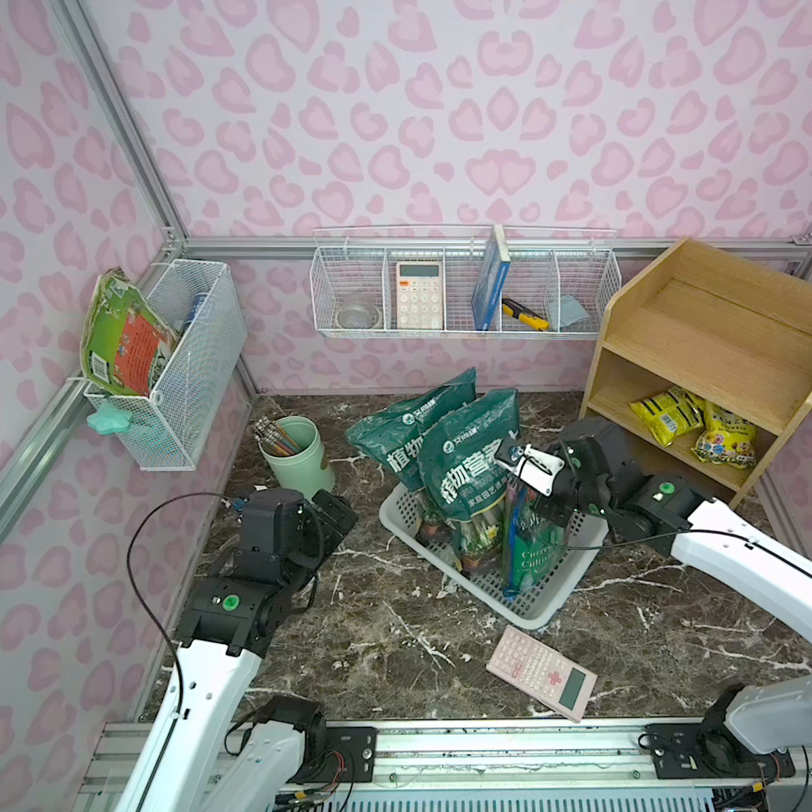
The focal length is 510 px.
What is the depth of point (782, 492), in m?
1.09
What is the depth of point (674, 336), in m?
0.87
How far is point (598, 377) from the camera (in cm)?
92.3
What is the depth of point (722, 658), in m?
0.84
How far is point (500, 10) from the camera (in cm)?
72.4
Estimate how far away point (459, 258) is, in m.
0.97
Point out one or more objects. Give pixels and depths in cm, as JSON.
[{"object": "yellow floral fertilizer packet", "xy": [727, 438], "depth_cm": 85.1}, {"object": "yellow fertilizer packet", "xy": [668, 415], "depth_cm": 90.6}, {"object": "mint green star hook", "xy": [107, 419], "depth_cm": 63.6}, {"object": "pink calculator", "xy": [547, 674], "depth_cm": 80.9}, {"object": "green red seed packet", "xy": [126, 344], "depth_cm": 74.7}, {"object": "white orange calculator", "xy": [419, 283], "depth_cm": 95.5}]
